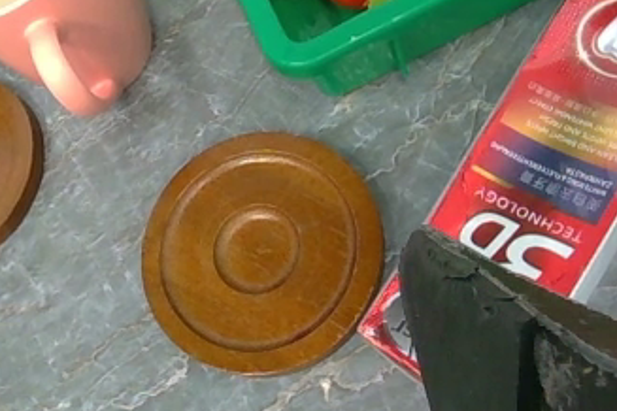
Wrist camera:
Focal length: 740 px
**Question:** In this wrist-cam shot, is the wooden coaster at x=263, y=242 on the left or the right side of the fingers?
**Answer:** From what I can see, right.

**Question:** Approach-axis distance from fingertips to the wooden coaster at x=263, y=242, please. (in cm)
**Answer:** Approx. 10 centimeters.

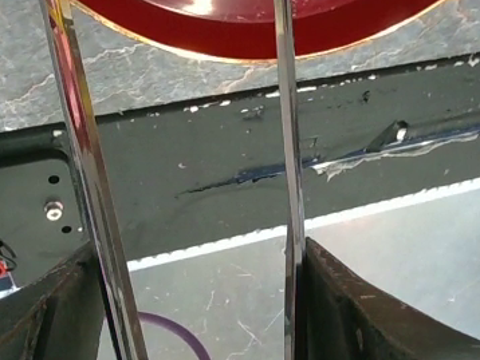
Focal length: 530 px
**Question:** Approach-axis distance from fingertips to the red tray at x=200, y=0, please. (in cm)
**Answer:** Approx. 15 centimeters.

